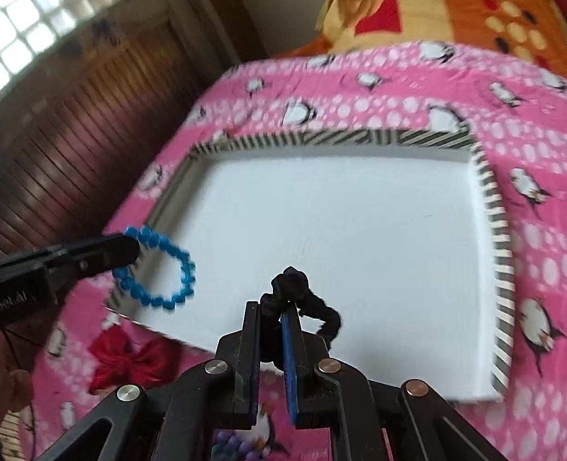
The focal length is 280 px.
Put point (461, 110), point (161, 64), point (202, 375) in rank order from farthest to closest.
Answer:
point (161, 64)
point (461, 110)
point (202, 375)

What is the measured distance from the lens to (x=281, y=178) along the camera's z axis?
0.302 meters

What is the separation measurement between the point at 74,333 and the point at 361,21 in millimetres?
641

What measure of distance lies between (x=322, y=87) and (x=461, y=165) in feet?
0.743

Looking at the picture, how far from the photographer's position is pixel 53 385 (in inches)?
8.93

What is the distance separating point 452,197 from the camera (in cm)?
22.7

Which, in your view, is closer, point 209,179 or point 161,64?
point 209,179

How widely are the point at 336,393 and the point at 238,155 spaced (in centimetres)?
30.9

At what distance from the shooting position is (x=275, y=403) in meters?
0.177

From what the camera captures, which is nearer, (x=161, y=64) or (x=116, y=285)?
(x=116, y=285)

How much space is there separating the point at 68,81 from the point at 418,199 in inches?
21.64

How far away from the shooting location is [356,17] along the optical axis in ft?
1.248

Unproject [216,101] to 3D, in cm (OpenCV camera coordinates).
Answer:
(-11.1, -22.3, 44.1)

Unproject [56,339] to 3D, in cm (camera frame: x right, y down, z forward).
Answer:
(-30.7, 14.7, 27.1)

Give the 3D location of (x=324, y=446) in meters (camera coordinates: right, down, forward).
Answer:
(0.031, 0.145, 0.149)

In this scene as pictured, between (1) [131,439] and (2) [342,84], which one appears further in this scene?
(2) [342,84]

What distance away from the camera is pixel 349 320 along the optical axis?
197 mm

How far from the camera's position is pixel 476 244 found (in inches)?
7.71

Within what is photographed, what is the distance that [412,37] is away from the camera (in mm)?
328

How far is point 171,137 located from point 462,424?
26.40 inches

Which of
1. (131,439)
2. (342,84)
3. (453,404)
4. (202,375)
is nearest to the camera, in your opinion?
(131,439)

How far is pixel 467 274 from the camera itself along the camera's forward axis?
0.186 meters

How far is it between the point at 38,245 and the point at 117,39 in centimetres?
41.3
